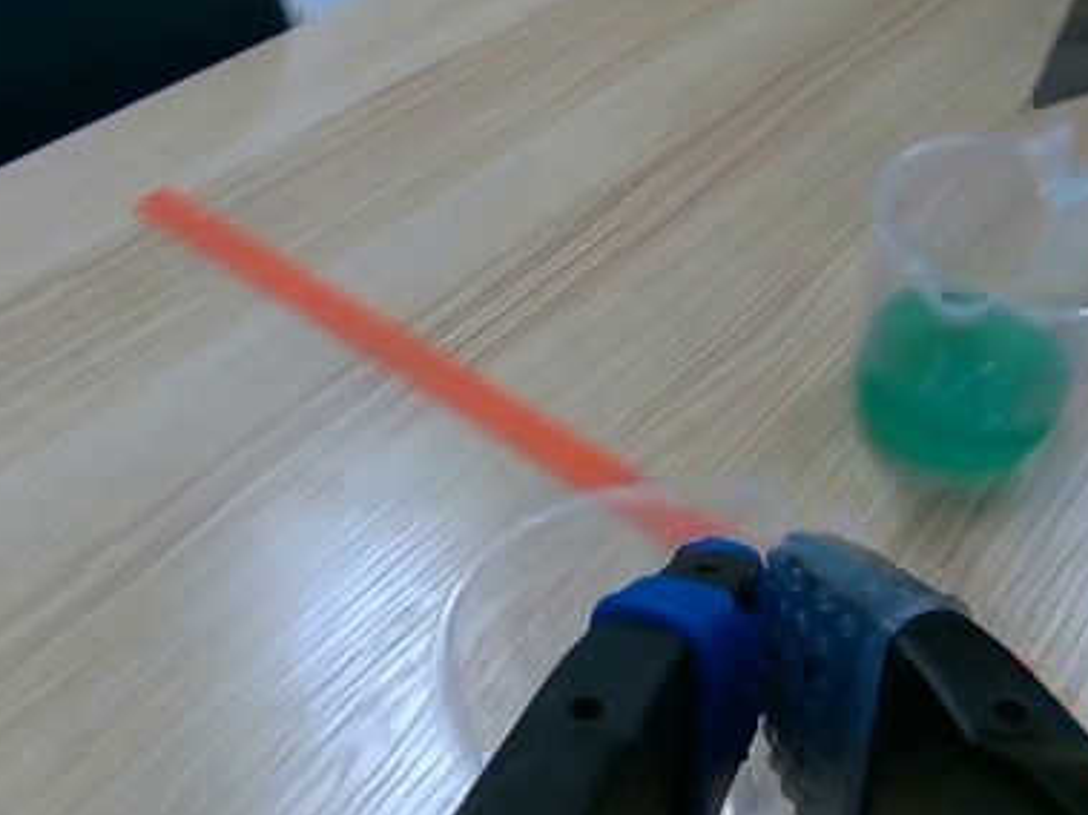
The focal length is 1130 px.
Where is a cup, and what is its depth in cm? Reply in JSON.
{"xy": [1014, 251], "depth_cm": 41.0}
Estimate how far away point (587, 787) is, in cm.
7.0
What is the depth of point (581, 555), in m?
0.37
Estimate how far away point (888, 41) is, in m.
0.60
